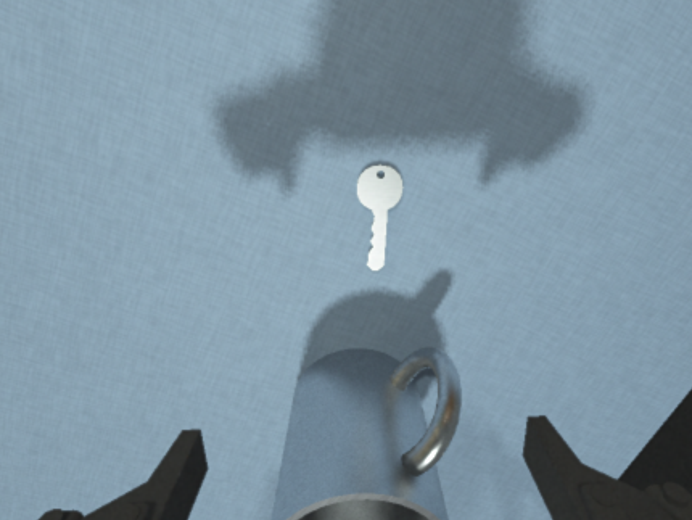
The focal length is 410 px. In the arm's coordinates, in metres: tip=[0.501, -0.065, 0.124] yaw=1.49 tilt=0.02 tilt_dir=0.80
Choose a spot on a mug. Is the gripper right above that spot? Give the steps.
Mug: at (364, 459)
Spot straight below the gripper: (357, 270)
Offset right in the image ≈ 0.000 m
Offset up in the image ≈ -0.048 m
Image right, in the arm's axes = (cos(yaw), sin(yaw)) = (cos(1.49), sin(1.49)) = (0.081, 0.997)
Image up, in the arm's axes = (-sin(yaw), cos(yaw)) = (-0.997, 0.081)
Move = offset right × image right + offset up × image up = 0.000 × (0.081, 0.997) + (-0.048) × (-0.997, 0.081) = (0.048, -0.004) m
Goal = tip + move = (0.501, -0.065) + (0.048, -0.004) = (0.549, -0.069) m
Length of the move = √(0.048² + (-0.004)²) = 0.048 m
Lined up (within 0.02 m)? 0.048 ≥ 0.02, so no
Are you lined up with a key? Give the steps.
Key: at (378, 203)
Spot straight below the gripper: (357, 270)
Offset right in the image ≈ 0.012 m
Offset up in the image ≈ 0.037 m
Image right, in the arm's axes = (cos(yaw), sin(yaw)) = (cos(1.49), sin(1.49)) = (0.081, 0.997)
Image up, in the arm's axes = (-sin(yaw), cos(yaw)) = (-0.997, 0.081)
Move = offset right × image right + offset up × image up = 0.012 × (0.081, 0.997) + 0.037 × (-0.997, 0.081) = (-0.036, 0.015) m
Goal = tip + move = (0.501, -0.065) + (-0.036, 0.015) = (0.465, -0.050) m
Length of the move = √((-0.036)² + 0.015²) = 0.039 m
Lined up (within 0.02 m)? 0.039 ≥ 0.02, so no
